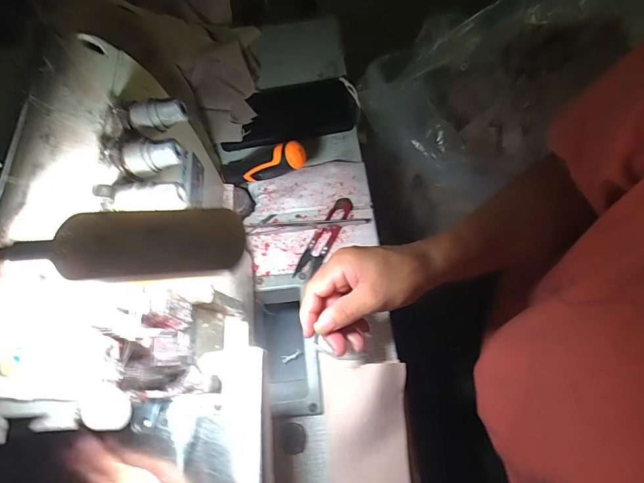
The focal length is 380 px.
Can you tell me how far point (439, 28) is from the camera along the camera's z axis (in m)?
0.65

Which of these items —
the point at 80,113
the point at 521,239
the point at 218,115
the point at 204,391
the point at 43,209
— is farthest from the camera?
the point at 218,115

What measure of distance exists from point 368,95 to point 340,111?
0.206 ft

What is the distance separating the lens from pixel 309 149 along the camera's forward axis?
1.548ft

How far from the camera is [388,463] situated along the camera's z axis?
30.6cm

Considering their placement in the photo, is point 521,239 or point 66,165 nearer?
point 66,165

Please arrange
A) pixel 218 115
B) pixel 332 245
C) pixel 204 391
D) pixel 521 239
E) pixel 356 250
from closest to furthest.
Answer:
pixel 204 391
pixel 356 250
pixel 521 239
pixel 332 245
pixel 218 115

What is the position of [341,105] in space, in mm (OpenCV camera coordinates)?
(25, -179, 499)

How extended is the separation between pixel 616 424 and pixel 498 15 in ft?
1.52

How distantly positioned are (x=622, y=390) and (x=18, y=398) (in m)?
0.35

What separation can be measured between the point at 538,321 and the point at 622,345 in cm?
7.5

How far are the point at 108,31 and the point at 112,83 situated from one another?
0.731 feet

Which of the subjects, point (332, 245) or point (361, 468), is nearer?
point (361, 468)

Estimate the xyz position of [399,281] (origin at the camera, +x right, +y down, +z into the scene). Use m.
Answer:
(0.058, 0.030, 0.286)

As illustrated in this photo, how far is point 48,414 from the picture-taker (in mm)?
164

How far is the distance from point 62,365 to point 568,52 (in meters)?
0.56

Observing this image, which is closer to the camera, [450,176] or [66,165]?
[66,165]

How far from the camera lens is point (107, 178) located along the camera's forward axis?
225 millimetres

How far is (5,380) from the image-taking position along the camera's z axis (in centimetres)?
15.2

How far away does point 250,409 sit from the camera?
0.820ft

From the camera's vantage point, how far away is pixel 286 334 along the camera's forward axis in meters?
0.44

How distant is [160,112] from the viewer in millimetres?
243

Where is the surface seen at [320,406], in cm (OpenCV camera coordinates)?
(-0.1, 14.9, 34.3)
